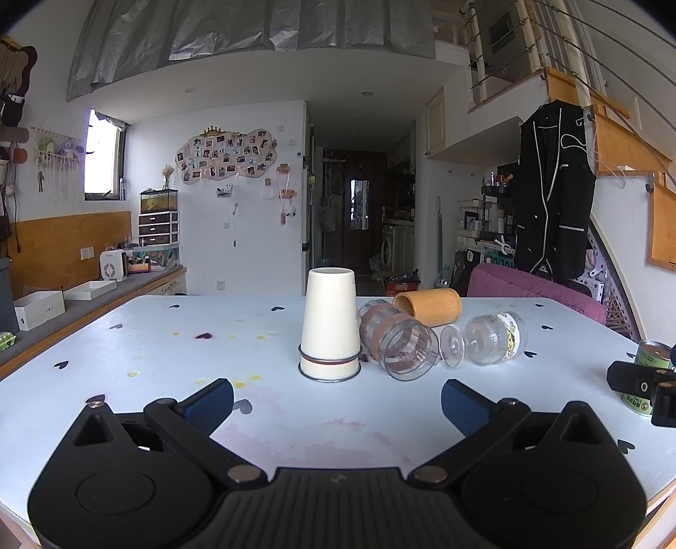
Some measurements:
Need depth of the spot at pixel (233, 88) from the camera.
6.0 feet
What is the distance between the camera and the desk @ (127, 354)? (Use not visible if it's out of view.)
1.4 feet
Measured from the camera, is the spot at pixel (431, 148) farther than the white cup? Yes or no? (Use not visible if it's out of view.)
yes
